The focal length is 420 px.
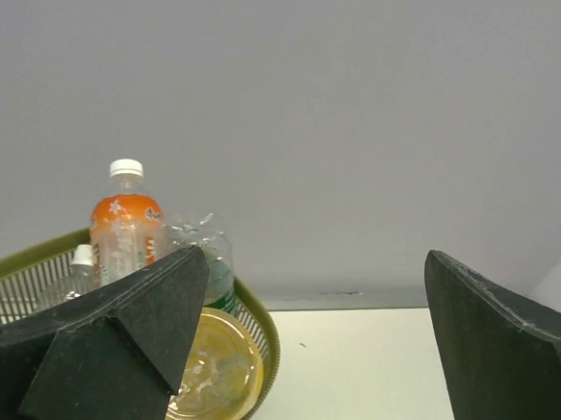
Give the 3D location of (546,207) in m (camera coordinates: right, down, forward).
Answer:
(0.506, -0.006, 0.742)

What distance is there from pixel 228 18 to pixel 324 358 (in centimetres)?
55.2

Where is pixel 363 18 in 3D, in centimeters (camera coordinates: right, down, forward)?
(9.3, -21.6, 46.1)

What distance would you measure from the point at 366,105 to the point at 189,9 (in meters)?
0.240

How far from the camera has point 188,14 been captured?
0.440 m

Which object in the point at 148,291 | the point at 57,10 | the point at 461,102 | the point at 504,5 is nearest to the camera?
the point at 148,291

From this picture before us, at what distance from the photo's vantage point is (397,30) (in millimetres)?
474

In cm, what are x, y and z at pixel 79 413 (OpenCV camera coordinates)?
(-3.7, 3.7, 8.0)

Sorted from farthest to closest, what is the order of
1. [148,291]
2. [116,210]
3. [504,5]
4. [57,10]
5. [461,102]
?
[461,102] → [504,5] → [57,10] → [116,210] → [148,291]

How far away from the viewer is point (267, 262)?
0.736 m

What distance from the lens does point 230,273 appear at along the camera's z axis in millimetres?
371

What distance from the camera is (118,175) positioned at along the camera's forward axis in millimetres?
419

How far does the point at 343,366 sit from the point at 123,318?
682mm

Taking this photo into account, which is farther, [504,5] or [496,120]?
[496,120]

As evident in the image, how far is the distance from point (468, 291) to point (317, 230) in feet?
1.967

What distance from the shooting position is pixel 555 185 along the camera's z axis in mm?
702

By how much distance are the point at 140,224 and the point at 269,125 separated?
8.97 inches

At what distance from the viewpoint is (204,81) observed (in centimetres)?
49.2

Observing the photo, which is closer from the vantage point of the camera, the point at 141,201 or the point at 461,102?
the point at 141,201

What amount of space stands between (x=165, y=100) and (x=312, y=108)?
0.177 meters

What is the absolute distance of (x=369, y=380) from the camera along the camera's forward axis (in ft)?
2.313

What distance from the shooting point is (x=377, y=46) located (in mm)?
486

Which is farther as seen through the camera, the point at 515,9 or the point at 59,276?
the point at 515,9
